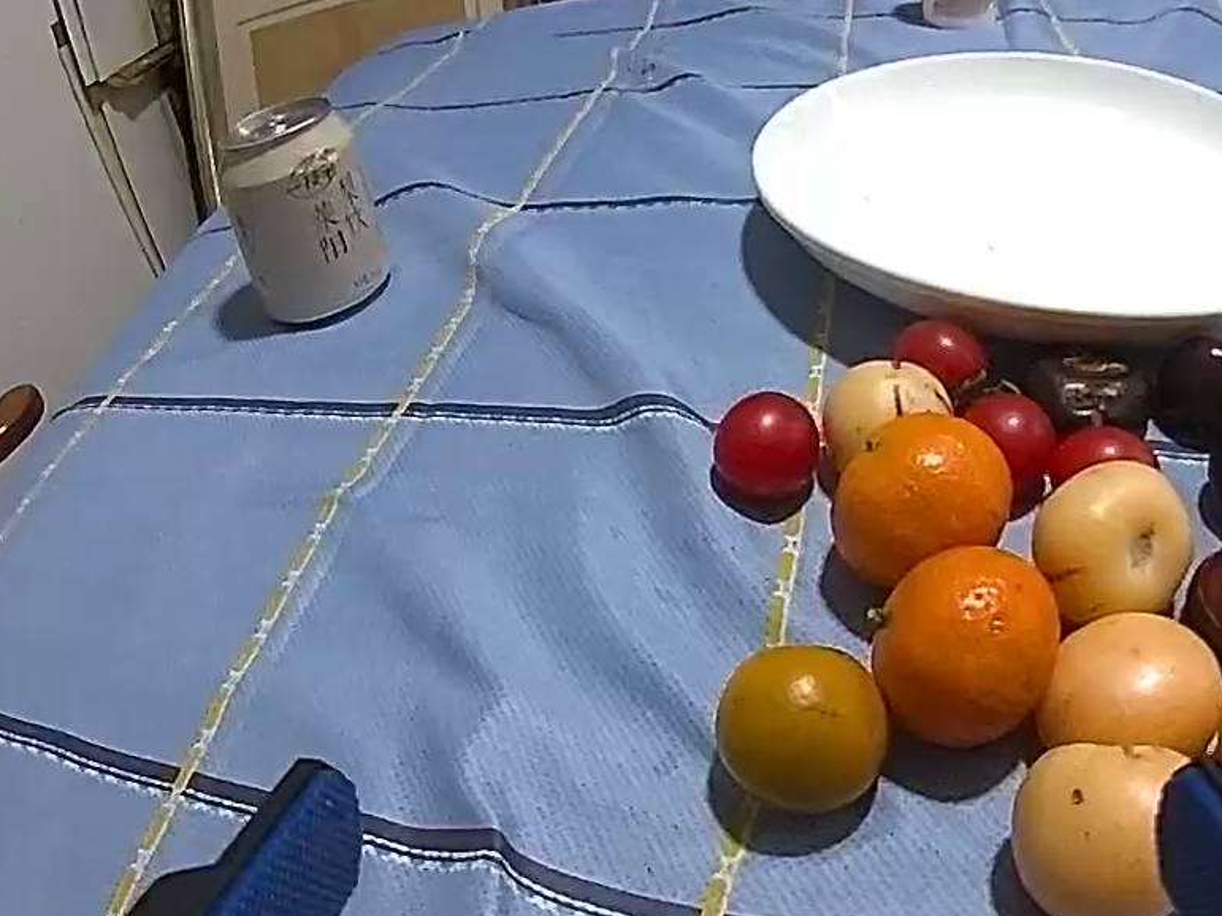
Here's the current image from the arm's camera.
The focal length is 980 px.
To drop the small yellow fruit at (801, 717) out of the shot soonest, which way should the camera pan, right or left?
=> left
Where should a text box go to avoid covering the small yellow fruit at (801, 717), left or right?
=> left
